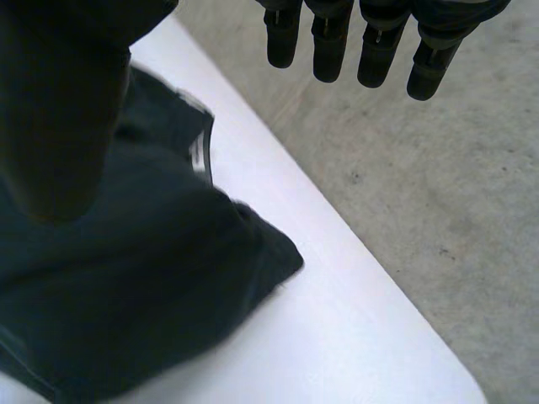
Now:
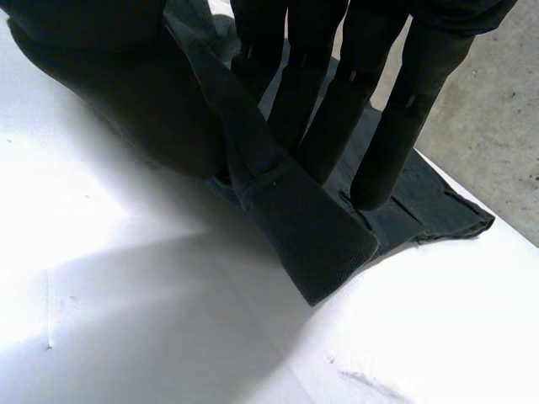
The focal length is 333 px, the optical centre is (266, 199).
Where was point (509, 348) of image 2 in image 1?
[290, 303]
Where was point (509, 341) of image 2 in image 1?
[293, 298]
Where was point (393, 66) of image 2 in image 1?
[266, 64]
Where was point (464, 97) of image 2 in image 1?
[314, 102]
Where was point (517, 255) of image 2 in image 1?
[332, 235]
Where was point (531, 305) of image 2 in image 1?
[325, 273]
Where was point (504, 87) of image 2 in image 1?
[341, 98]
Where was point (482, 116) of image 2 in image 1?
[326, 120]
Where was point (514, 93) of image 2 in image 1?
[347, 104]
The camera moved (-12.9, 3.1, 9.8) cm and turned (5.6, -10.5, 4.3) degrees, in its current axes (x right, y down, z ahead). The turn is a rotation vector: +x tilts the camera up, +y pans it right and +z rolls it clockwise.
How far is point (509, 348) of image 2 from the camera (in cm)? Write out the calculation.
Same point in image 1: (290, 303)
Lens distortion: small
With the camera's turn undone = (290, 303) rotated by (-5.6, 10.5, -4.3) degrees = (365, 340)
Parallax in x = 365 − 509 = -144 px
Pixels from centre = 365 − 266 = 99 px
Depth = (focal length × move right − pixels from centre × move ahead) / parallax = (333 × (-12.9) − 99 × 9.8) / (-144) = (-4295.7 − 970.2) / (-144) = -5265.9 / (-144) = 36.6 cm
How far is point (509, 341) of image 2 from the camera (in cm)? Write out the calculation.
Same point in image 1: (293, 298)
Lens distortion: small
With the camera's turn undone = (293, 298) rotated by (-5.6, 10.5, -4.3) degrees = (367, 334)
Parallax in x = 367 − 509 = -142 px
Pixels from centre = 367 − 266 = 101 px
Depth = (focal length × move right − pixels from centre × move ahead) / parallax = (333 × (-12.9) − 101 × 9.8) / (-142) = (-4295.7 − 989.8) / (-142) = -5285.5 / (-142) = 37.2 cm
